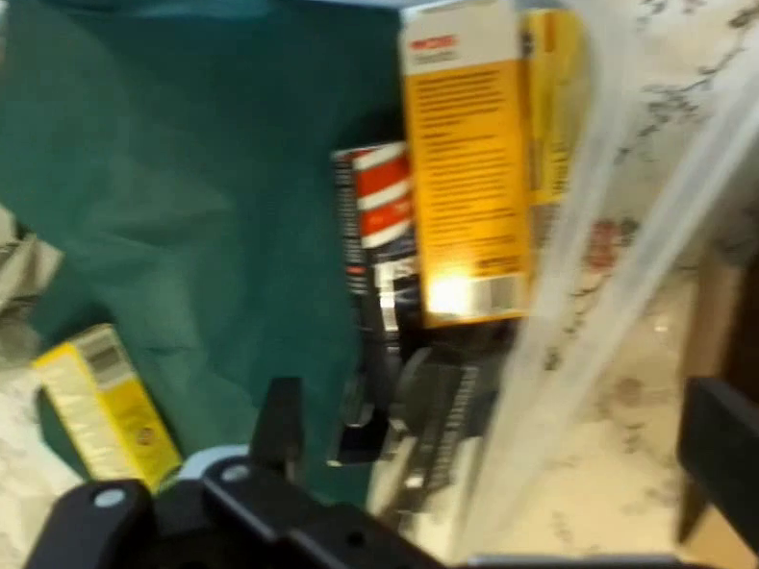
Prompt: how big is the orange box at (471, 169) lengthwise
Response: about 13.6 cm

